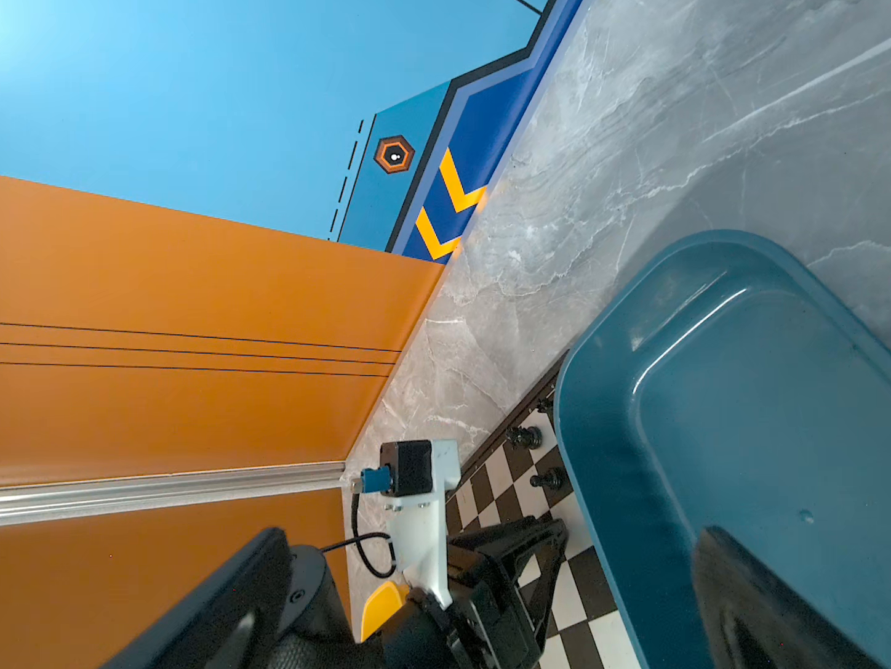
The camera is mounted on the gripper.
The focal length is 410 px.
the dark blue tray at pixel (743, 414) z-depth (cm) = 23.4
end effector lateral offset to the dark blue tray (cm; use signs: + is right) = +14.6
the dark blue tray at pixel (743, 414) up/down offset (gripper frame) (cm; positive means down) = +6.6
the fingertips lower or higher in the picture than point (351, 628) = higher
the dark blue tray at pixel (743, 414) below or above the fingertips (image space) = above
